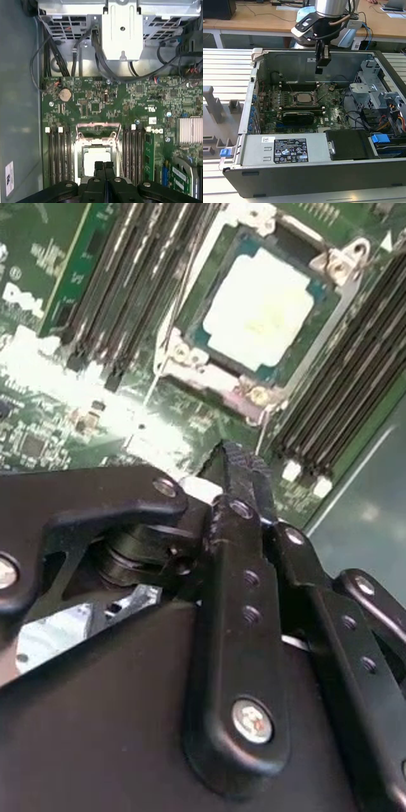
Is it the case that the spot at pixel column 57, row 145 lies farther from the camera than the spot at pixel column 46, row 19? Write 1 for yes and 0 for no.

1

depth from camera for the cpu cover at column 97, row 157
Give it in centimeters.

27.1

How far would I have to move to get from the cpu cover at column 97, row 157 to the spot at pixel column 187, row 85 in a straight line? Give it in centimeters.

19.5

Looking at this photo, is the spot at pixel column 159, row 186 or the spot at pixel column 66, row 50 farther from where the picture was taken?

spot at pixel column 66, row 50

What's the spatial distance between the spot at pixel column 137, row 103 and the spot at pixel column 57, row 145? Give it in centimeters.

14.9

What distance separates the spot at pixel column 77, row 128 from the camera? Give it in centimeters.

27.7

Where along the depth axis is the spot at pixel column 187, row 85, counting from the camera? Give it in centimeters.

28.9

